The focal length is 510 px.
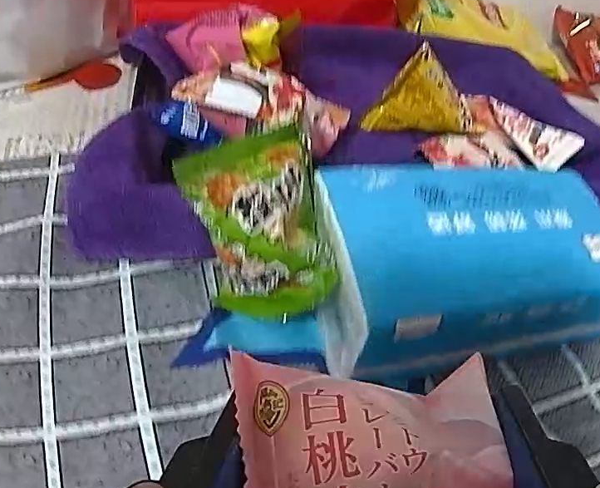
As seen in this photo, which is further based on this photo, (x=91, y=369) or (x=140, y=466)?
(x=91, y=369)

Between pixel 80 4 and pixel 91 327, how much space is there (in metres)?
0.267

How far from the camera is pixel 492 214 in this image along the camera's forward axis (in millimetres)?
216

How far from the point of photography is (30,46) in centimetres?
33.2

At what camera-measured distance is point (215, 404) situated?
203 mm

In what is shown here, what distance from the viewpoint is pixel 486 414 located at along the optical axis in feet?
0.325

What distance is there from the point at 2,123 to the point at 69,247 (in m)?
0.150

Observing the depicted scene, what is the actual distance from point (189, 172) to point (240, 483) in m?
0.123

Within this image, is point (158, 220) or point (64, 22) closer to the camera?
point (158, 220)

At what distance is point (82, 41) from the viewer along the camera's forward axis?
14.46 inches

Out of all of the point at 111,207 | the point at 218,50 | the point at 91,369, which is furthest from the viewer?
the point at 218,50

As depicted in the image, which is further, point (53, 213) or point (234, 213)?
point (53, 213)

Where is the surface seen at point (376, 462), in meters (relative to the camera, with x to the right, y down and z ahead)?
(0.014, 0.042, 0.091)

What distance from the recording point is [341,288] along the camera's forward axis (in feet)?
0.653

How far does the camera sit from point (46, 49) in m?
0.345

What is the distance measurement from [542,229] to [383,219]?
7.7 cm

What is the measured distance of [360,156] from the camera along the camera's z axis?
0.324 metres

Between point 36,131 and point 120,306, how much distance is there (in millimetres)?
167

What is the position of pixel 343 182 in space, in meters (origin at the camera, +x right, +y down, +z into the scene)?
(0.019, -0.027, 0.222)

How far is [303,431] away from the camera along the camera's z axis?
0.315 feet

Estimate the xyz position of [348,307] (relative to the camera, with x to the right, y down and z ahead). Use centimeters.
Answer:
(1.8, 2.4, 19.3)

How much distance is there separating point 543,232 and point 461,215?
4.2cm

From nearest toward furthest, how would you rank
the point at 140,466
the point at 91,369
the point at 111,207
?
1. the point at 140,466
2. the point at 91,369
3. the point at 111,207
